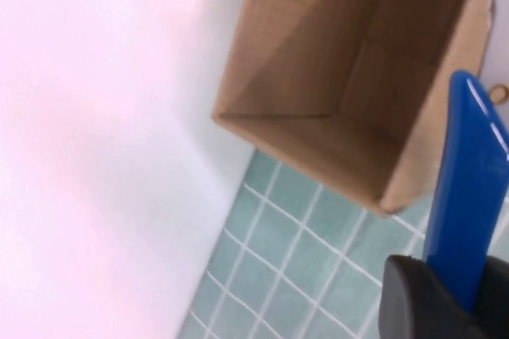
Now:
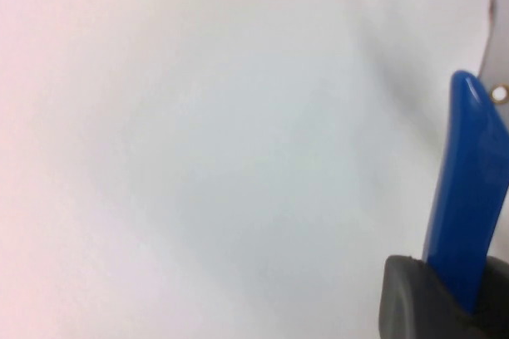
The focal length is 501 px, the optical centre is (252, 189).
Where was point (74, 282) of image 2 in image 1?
out of view
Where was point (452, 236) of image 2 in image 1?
on the gripper
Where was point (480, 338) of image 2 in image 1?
on the gripper
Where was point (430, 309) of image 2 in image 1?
on the gripper
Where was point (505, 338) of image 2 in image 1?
on the gripper
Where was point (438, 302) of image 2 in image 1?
on the gripper
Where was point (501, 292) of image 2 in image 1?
on the gripper
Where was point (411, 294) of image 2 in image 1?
on the gripper
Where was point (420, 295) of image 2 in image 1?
on the gripper
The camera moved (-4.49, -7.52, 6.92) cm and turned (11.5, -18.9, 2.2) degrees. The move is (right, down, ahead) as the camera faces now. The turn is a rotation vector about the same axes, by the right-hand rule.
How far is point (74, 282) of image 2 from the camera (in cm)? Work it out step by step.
Same point in image 1: out of view, so can't triangulate
Depth ≈ 36.9 cm
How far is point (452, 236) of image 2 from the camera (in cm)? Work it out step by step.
Same point in image 1: it moves with the camera, so can't triangulate
Depth ≈ 10.6 cm
